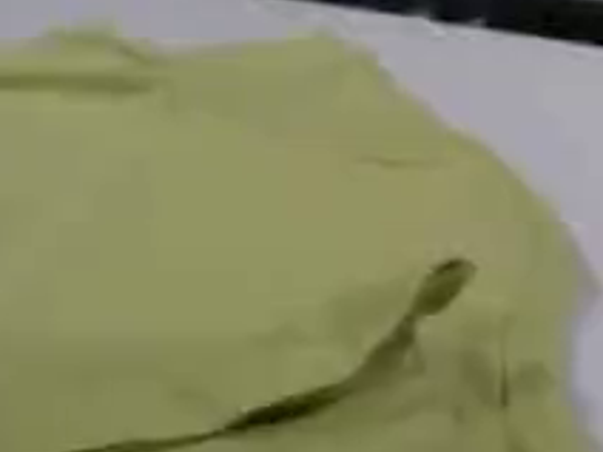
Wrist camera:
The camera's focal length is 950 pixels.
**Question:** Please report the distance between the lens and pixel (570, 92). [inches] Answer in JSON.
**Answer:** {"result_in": 22.1}

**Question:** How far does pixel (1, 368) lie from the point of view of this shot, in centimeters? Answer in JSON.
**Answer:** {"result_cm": 29.6}

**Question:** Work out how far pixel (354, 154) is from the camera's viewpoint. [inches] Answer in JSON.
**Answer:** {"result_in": 17.2}

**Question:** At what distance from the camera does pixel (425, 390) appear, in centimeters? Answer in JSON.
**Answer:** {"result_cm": 29.0}

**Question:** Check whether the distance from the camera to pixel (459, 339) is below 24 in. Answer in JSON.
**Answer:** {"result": true}

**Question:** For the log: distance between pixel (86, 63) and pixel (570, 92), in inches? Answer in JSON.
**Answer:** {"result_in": 10.6}

